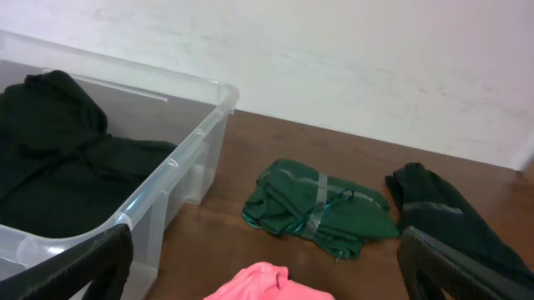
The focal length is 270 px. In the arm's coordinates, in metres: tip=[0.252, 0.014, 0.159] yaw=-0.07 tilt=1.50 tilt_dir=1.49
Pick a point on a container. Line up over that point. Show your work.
Container: at (168, 105)
Where the gripper would land: below the picture
Offset right in the picture ≈ -0.124 m
Offset up in the picture ≈ 0.279 m
Picture right, in the arm's axes = (cos(yaw), sin(yaw)) = (cos(-0.07), sin(-0.07)) = (0.998, -0.070)
Picture up, in the arm's axes = (-sin(yaw), cos(yaw)) = (0.070, 0.998)
Move = offset right * picture right + offset up * picture up = -0.124 * (0.998, -0.070) + 0.279 * (0.070, 0.998) = (-0.104, 0.287) m
Target = tip + move = (0.252, 0.014) + (-0.104, 0.287) = (0.148, 0.301) m
Length of the move = sqrt((-0.104)^2 + 0.287^2) = 0.305 m
Lined up already (within 0.02 m)? 0.305 >= 0.02, so no
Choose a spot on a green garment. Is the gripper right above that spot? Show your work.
Green garment: at (280, 207)
Where the gripper would land: below the picture
Offset right in the picture ≈ 0.036 m
Offset up in the picture ≈ 0.177 m
Picture right, in the arm's axes = (cos(yaw), sin(yaw)) = (cos(-0.07), sin(-0.07)) = (0.998, -0.070)
Picture up, in the arm's axes = (-sin(yaw), cos(yaw)) = (0.070, 0.998)
Move = offset right * picture right + offset up * picture up = 0.036 * (0.998, -0.070) + 0.177 * (0.070, 0.998) = (0.048, 0.174) m
Target = tip + move = (0.252, 0.014) + (0.048, 0.174) = (0.300, 0.188) m
Length of the move = sqrt(0.048^2 + 0.174^2) = 0.180 m
Lined up (within 0.02 m)? 0.180 >= 0.02, so no
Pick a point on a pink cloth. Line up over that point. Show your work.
Pink cloth: at (260, 282)
Where the gripper would land: below the picture
Offset right in the picture ≈ 0.014 m
Offset up in the picture ≈ 0.082 m
Picture right, in the arm's axes = (cos(yaw), sin(yaw)) = (cos(-0.07), sin(-0.07)) = (0.998, -0.070)
Picture up, in the arm's axes = (-sin(yaw), cos(yaw)) = (0.070, 0.998)
Move = offset right * picture right + offset up * picture up = 0.014 * (0.998, -0.070) + 0.082 * (0.070, 0.998) = (0.020, 0.081) m
Target = tip + move = (0.252, 0.014) + (0.020, 0.081) = (0.272, 0.095) m
Length of the move = sqrt(0.020^2 + 0.081^2) = 0.083 m
Lined up already (within 0.02 m)? 0.083 >= 0.02, so no
